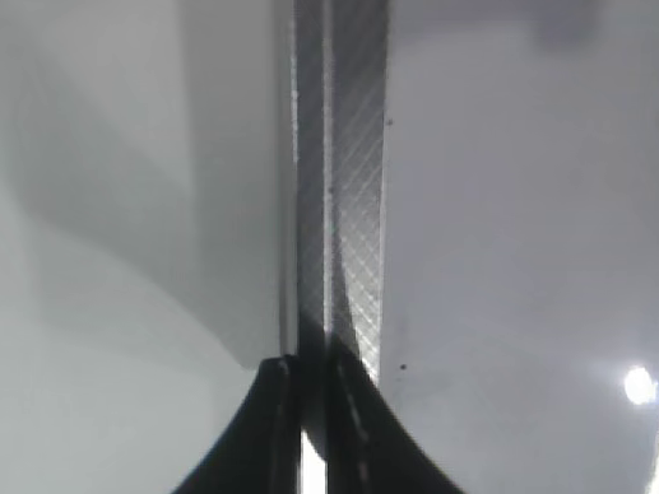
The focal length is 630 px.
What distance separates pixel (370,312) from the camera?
0.132 meters
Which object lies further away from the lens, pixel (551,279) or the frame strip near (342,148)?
Pixel (551,279)
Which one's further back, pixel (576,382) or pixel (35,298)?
Pixel (576,382)
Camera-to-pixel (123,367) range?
0.140 meters
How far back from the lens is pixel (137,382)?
0.143 meters
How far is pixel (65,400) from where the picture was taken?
0.141 meters
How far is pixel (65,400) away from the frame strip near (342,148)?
0.085 meters
